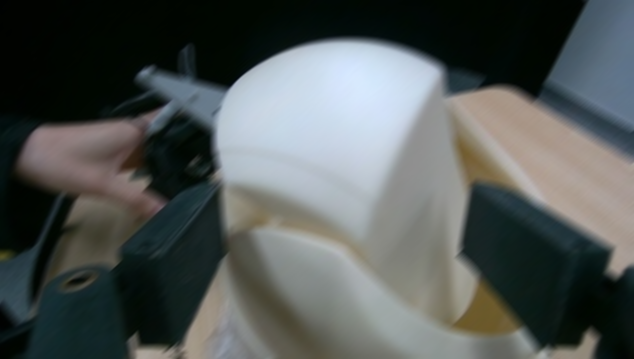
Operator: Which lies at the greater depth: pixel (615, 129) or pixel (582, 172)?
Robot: pixel (615, 129)
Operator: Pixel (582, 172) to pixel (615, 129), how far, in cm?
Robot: 133.2
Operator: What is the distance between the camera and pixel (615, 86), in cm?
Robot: 126.5
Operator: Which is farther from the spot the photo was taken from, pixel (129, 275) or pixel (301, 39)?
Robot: pixel (301, 39)
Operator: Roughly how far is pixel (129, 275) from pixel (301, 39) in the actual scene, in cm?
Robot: 134.3
